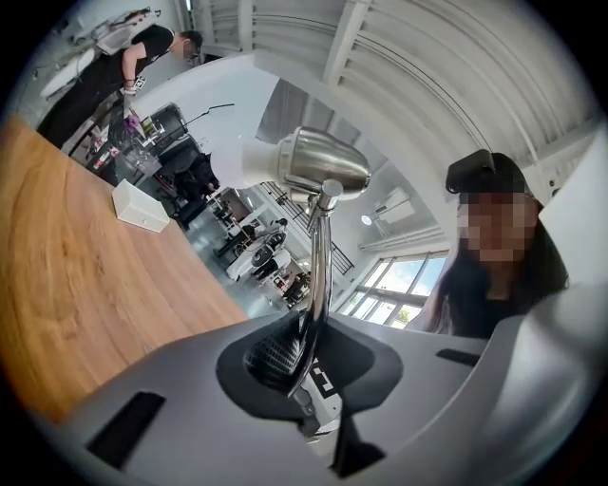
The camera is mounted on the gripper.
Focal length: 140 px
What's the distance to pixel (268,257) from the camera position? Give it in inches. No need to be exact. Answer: That's 113 inches.
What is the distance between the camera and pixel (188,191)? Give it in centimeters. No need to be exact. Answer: It's about 186 centimeters away.
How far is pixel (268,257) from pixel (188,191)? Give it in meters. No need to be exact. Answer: Around 1.88 meters, point to point.
